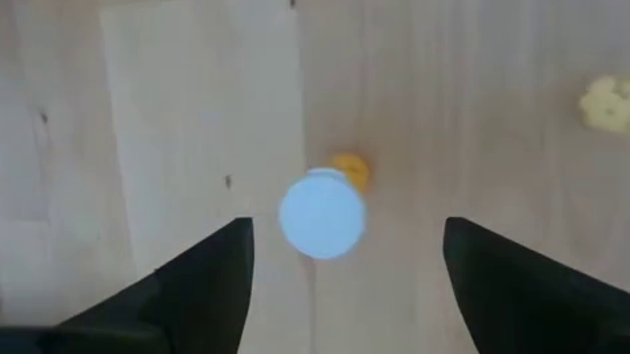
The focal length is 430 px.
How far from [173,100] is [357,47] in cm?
8.7

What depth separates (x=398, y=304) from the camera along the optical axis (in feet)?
0.64

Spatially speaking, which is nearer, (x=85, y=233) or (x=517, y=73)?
(x=517, y=73)

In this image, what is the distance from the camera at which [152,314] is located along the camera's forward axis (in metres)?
0.06

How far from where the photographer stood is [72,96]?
0.20 meters

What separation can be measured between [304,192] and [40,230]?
0.17 meters

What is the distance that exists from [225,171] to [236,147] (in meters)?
0.01

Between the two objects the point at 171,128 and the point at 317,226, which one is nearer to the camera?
the point at 317,226

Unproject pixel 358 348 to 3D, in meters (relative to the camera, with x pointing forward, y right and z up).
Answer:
(0.204, 0.021, -0.080)

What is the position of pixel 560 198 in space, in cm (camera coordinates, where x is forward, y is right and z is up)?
(17.3, 9.8, -0.9)

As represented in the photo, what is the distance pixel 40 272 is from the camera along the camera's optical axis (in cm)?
23.1

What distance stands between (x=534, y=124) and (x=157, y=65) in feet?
0.53

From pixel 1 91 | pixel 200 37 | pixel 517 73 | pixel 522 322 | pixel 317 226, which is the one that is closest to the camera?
pixel 522 322

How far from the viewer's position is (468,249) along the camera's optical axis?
9.4 cm

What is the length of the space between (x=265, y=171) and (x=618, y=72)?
0.476 feet

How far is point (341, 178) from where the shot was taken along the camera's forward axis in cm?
12.8

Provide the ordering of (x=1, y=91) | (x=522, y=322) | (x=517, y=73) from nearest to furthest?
(x=522, y=322) → (x=517, y=73) → (x=1, y=91)

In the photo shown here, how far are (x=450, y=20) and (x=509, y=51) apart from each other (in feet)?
0.08

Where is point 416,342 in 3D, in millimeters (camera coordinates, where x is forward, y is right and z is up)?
(198, 46, -75)

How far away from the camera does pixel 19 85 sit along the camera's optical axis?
0.21 m

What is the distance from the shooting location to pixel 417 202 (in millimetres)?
184

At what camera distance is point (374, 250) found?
0.631ft

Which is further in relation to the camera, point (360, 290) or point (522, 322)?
point (360, 290)
